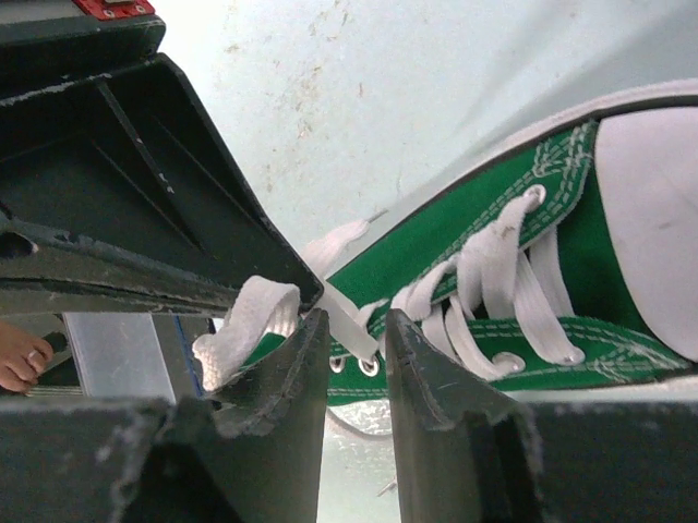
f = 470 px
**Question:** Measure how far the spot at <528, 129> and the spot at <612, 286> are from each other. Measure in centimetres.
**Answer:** About 6cm, straight-line.

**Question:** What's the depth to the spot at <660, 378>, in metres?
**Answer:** 0.13m.

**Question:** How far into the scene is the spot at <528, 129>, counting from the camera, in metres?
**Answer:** Close to 0.16m.

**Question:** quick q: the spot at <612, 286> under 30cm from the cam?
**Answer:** Yes

